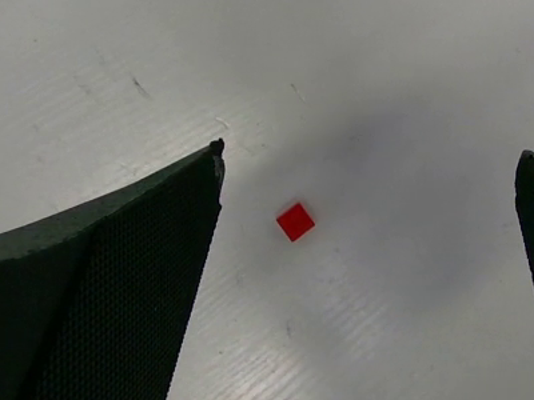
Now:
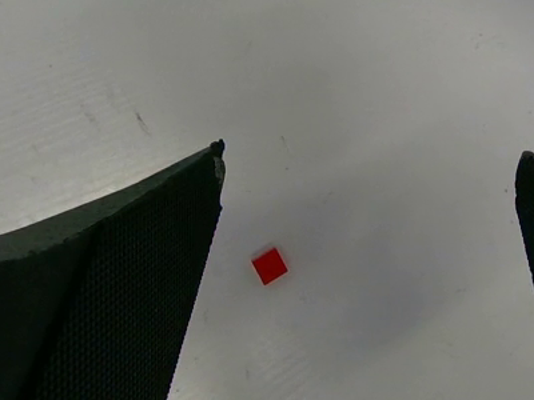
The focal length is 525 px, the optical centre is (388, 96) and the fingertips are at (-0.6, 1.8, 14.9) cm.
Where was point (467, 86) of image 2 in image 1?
[493, 1]
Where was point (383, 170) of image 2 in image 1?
[407, 107]
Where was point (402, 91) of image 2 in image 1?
[419, 16]
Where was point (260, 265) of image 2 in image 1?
[284, 222]
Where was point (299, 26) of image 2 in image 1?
out of view
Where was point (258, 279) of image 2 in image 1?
[285, 236]
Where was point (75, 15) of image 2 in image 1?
out of view
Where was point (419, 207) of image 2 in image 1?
[452, 143]
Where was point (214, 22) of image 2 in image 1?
out of view
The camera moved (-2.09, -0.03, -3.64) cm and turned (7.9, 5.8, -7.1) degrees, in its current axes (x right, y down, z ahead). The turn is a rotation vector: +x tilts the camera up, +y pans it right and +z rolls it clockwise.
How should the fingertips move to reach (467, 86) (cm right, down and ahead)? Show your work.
In image 1: (493, 1)
Lens distortion: small
With the camera's turn undone = (493, 1) rotated by (-7.9, -5.8, 7.1) degrees = (444, 85)
Parallax in x = 444 - 467 = -23 px
Pixels from centre = 444 - 388 = 56 px
Depth = (focal length · move right - pixels from centre · move ahead) / parallax = (525 · (-2.09) - 56 · (-3.64)) / (-23) = (-1097.25 - (-203.84)) / (-23) = -893.41 / (-23) = 38.8 cm
Right of the camera = (x - centre x) · depth / focal length = (467 - 388) · 38.8 / 525 = 5.8 cm
Down from the camera = (y - centre y) · depth / focal length = (86 - 96) · 38.8 / 525 = -0.7 cm
From the fingertips = (right, down, depth) - fingertips = (5.8, -0.7, 38.8) - (-0.6, 1.8, 14.9) = (6.4, -2.5, 23.9) cm
If I closed now, would that point be between the fingertips? no
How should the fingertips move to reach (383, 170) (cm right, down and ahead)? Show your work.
In image 1: (407, 107)
Lens distortion: small
With the camera's turn undone = (407, 107) rotated by (-7.9, -5.8, 7.1) degrees = (348, 179)
Parallax in x = 348 - 383 = -35 px
Pixels from centre = 348 - 388 = -40 px
Depth = (focal length · move right - pixels from centre · move ahead) / parallax = (525 · (-2.09) - (-40) · (-3.64)) / (-35) = (-1097.25 - 145.6) / (-35) = -1242.85 / (-35) = 35.5 cm
Right of the camera = (x - centre x) · depth / focal length = (383 - 388) · 35.5 / 525 = -0.3 cm
Down from the camera = (y - centre y) · depth / focal length = (170 - 96) · 35.5 / 525 = 5.0 cm
From the fingertips = (right, down, depth) - fingertips = (-0.3, 5.0, 35.5) - (-0.6, 1.8, 14.9) = (0.3, 3.2, 20.6) cm
If I closed now, would that point be between the fingertips? no
